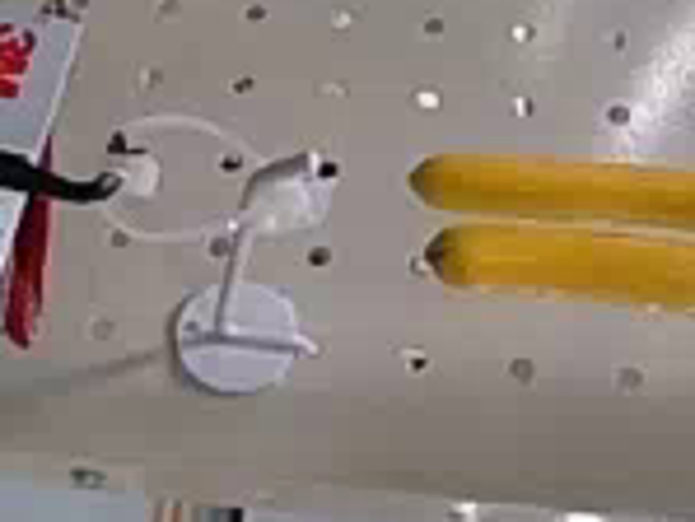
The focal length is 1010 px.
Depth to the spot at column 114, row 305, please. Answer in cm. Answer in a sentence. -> The spot at column 114, row 305 sits 27.9 centimetres from the camera.
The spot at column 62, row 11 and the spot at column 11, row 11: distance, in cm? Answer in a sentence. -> As the crow flies, the spot at column 62, row 11 to the spot at column 11, row 11 is 12.2 centimetres.
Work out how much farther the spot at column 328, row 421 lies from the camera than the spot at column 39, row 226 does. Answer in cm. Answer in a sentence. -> Subtracting the depth of the spot at column 39, row 226 from that of the spot at column 328, row 421 gives 6.1 centimetres.
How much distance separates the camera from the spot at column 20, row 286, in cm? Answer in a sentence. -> Relative to the camera, the spot at column 20, row 286 sits at a depth of 19.7 centimetres.
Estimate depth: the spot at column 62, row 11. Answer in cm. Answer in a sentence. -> The spot at column 62, row 11 sits 32.7 centimetres from the camera.
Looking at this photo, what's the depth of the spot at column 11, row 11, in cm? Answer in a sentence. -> From the lens, the spot at column 11, row 11 is about 21.1 centimetres away.
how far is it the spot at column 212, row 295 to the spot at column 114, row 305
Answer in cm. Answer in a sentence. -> The straight-line distance between the spot at column 212, row 295 and the spot at column 114, row 305 is 2.8 centimetres.
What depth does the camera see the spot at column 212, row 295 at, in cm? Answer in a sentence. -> In this image, the depth of the spot at column 212, row 295 is roughly 27.9 centimetres.
